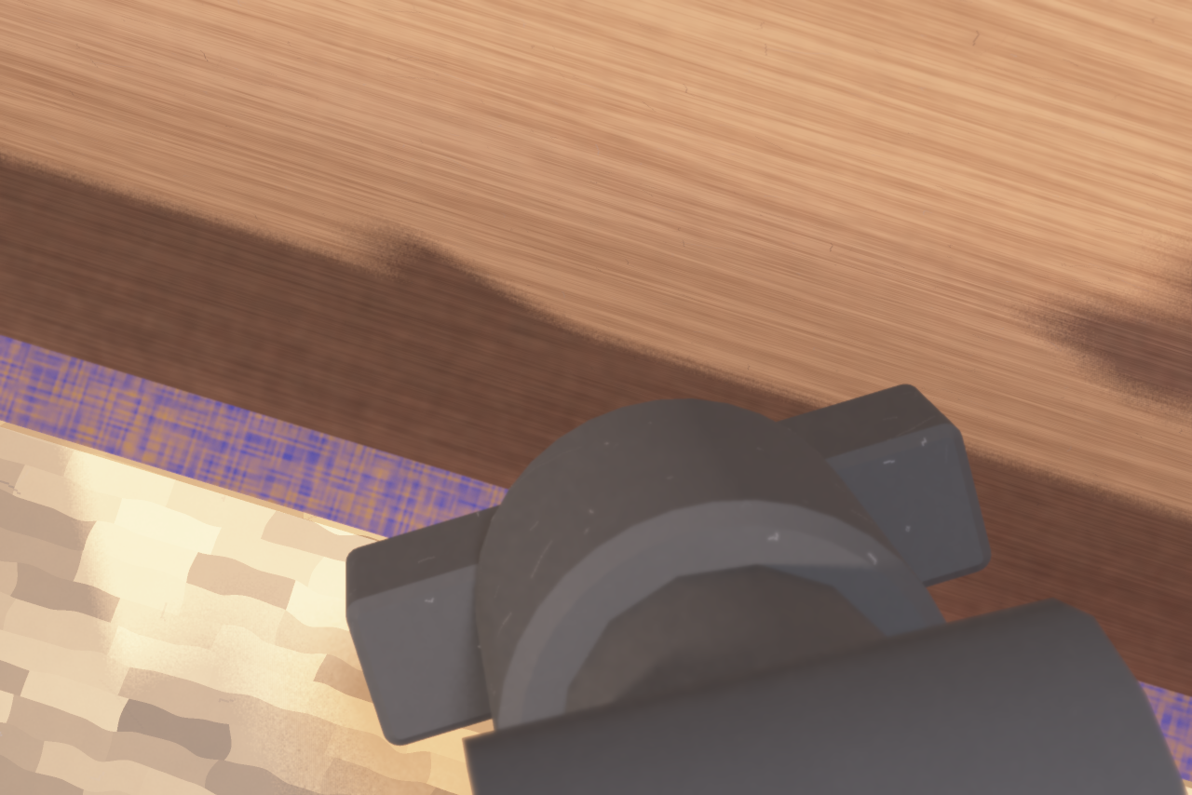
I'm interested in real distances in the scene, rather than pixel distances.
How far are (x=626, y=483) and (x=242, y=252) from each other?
0.628m

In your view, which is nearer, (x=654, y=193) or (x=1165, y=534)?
(x=654, y=193)

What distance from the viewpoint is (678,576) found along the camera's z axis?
0.344 m

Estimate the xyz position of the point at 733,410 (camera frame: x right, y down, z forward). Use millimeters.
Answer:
(23, 2, 404)

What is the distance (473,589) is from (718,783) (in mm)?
160

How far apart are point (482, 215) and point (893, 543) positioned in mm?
394

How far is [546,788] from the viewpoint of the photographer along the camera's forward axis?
26.4 cm

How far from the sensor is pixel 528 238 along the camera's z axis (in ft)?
2.649

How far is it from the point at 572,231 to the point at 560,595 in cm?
44.3

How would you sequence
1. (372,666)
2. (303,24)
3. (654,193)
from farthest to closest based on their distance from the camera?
(654,193), (303,24), (372,666)

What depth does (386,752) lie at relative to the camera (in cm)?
66.6

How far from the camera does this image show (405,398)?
120.8cm

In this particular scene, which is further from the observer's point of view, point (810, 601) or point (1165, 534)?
point (1165, 534)

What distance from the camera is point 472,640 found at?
0.418 metres

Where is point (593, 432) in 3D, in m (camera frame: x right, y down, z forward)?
(0.000, 0.006, 0.400)

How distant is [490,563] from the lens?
396mm

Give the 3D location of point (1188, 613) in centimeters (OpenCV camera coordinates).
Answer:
(28.7, 10.5, 114.6)

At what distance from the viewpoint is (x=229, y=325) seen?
3.771 feet

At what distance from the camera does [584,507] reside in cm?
36.5

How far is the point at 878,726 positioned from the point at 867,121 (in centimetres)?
34.3

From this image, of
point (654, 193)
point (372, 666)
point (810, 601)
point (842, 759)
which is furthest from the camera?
point (654, 193)

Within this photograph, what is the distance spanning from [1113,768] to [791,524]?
0.094 meters

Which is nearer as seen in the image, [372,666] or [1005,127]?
[372,666]
